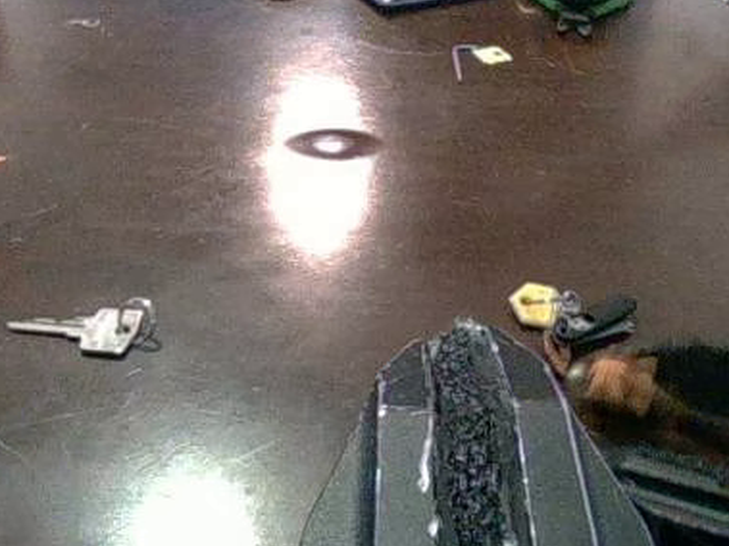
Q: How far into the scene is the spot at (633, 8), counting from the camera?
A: 616 mm.
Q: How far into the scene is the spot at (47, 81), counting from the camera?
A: 482 mm.
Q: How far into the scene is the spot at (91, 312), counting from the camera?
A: 323 mm.
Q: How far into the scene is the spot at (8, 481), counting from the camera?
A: 258 mm.
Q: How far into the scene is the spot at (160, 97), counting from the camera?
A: 471 mm.
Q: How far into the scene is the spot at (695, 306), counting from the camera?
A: 336 mm.
